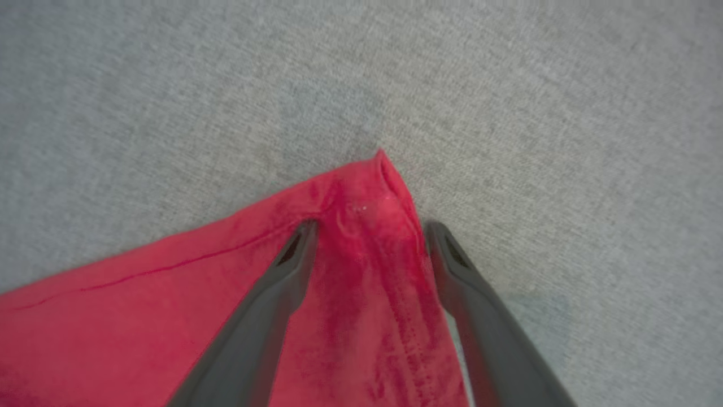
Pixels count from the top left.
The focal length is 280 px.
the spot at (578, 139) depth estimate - 10.1cm.
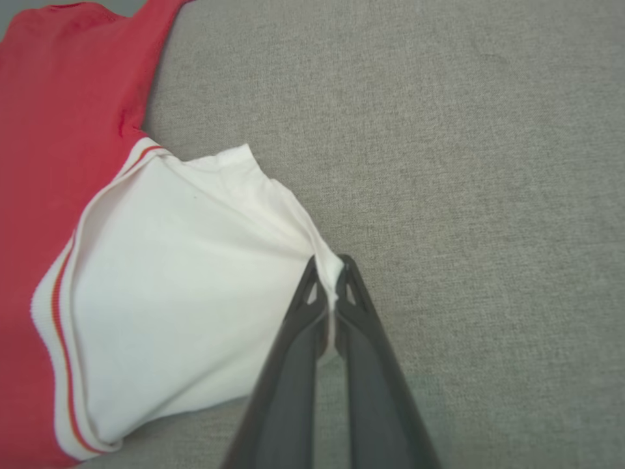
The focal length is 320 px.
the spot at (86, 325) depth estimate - 15.0cm.
